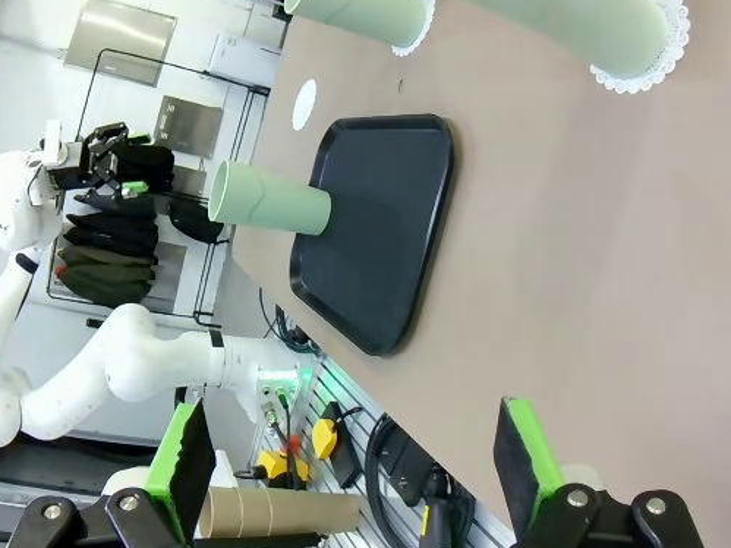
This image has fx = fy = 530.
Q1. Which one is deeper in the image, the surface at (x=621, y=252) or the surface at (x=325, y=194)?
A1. the surface at (x=325, y=194)

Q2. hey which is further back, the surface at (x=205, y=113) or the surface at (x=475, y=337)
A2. the surface at (x=205, y=113)

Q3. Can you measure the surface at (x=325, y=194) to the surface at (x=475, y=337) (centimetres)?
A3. 37.3 centimetres

